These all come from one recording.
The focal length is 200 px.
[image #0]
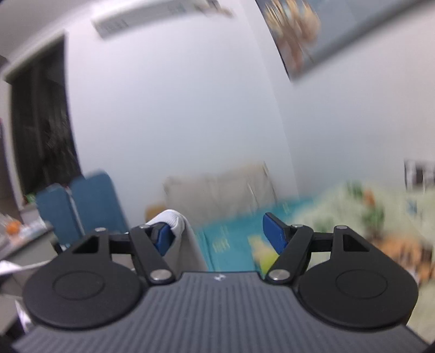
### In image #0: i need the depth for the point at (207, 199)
I'd say 1.21 m.

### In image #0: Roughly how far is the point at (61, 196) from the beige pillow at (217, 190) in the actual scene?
Best guess: 1.26 m.

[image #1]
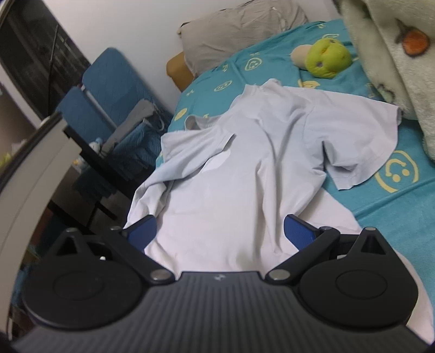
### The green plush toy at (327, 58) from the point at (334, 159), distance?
I'd say 0.32 m.

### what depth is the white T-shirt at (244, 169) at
It's about 0.31 m away.

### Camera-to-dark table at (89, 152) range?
Around 0.75 m.

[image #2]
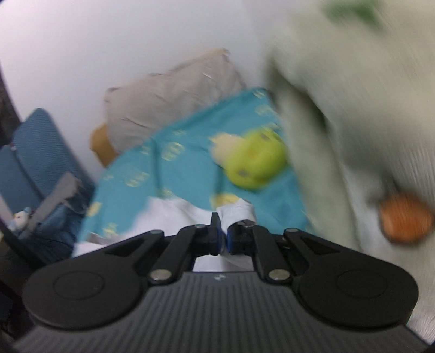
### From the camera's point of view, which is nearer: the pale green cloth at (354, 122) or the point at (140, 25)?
The pale green cloth at (354, 122).

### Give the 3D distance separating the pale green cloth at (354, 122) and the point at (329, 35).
~0.06 m

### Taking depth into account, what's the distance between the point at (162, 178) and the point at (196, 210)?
Roughly 0.24 m in a straight line.

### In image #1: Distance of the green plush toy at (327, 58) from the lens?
About 0.38 m.

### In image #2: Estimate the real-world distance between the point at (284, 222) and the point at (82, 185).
It comes to 1.09 m.

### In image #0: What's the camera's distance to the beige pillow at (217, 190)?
The beige pillow at (217, 190) sits about 1.23 m away.

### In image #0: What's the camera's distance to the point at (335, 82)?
Estimated at 0.74 m.

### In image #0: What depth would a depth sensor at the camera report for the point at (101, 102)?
Somewhere near 1.27 m.

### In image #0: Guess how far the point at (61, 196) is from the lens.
About 1.27 m from the camera.

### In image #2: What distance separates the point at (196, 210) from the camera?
0.35 m or so.

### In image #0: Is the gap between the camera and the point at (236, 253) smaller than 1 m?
Yes.

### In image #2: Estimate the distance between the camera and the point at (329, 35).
0.10 m, roughly.

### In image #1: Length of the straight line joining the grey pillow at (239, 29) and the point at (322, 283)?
Estimated: 1.07 m.

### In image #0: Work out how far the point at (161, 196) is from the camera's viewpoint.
The point at (161, 196) sits about 1.40 m away.

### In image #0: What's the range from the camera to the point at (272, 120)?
Close to 1.40 m.

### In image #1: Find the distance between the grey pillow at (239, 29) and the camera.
0.80 m or so.

